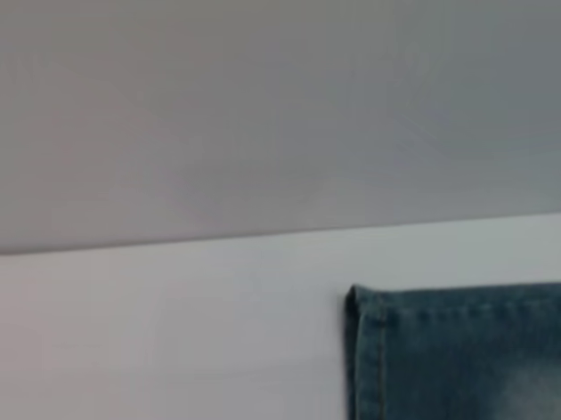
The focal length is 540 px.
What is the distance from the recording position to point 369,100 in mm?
350

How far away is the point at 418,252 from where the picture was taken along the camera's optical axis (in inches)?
16.96

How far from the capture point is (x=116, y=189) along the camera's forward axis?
0.357m

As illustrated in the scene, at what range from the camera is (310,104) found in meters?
0.342

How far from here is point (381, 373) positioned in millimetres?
341

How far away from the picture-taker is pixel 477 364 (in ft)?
1.147

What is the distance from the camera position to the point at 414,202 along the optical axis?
16.83 inches

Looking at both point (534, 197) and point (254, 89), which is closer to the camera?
point (254, 89)

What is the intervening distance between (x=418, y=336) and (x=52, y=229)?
26.0cm

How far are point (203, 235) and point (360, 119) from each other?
148 millimetres

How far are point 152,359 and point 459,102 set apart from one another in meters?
0.260

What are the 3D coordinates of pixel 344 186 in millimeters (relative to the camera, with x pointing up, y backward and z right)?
(17, -402, 47)

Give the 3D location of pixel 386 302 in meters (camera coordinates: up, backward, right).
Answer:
(-0.065, -0.380, 0.074)

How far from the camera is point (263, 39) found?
11.58 inches

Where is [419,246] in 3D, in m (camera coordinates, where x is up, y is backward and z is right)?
(-0.029, -0.436, 0.111)

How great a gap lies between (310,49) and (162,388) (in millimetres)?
217

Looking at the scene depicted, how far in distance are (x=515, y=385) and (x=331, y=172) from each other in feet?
0.592

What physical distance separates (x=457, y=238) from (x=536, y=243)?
6.5cm

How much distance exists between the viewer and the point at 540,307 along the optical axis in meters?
0.387

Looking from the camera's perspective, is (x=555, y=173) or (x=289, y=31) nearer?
(x=289, y=31)
